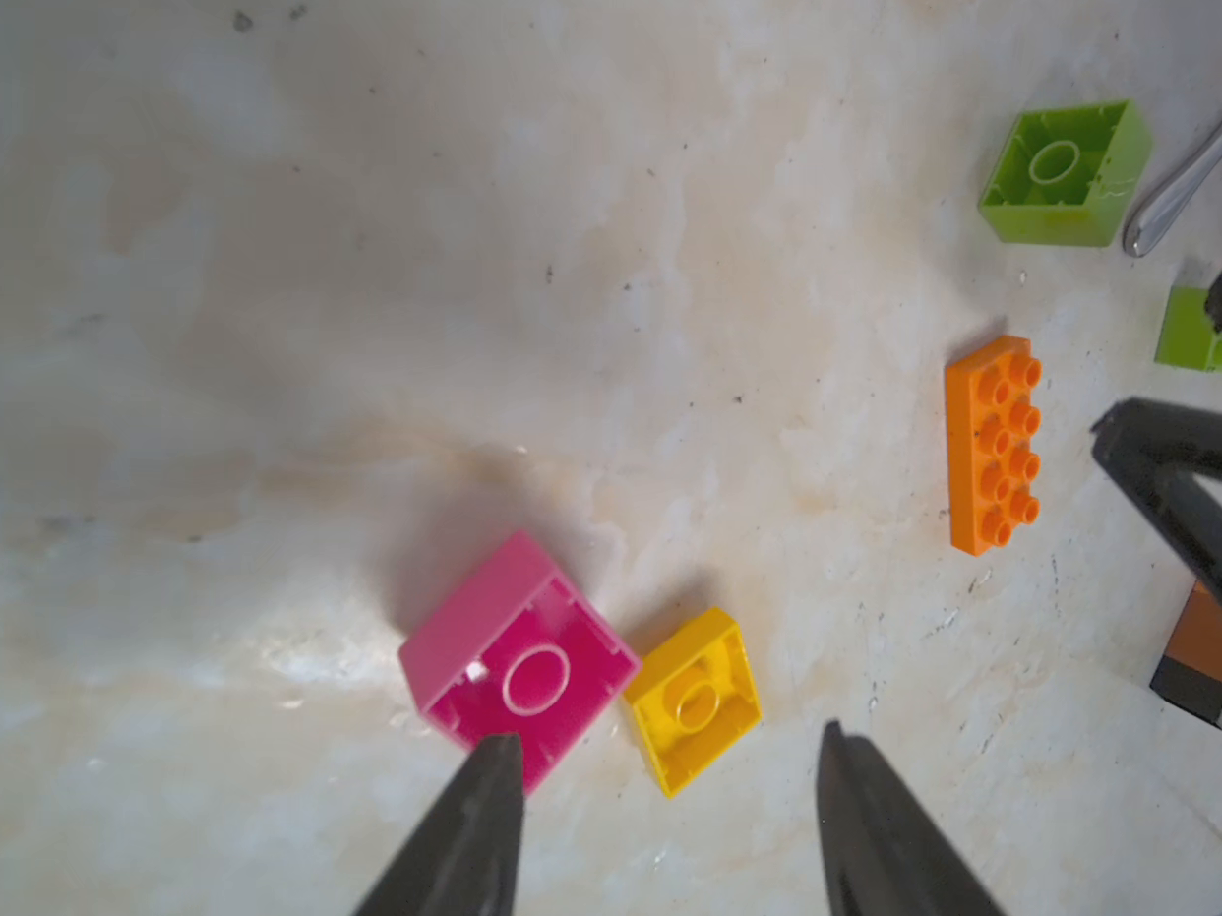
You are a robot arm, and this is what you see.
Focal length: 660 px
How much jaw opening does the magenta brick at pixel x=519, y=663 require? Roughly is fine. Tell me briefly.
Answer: Approximately 4 centimetres.
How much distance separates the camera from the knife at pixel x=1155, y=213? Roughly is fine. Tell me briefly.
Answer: About 25 centimetres from the camera.
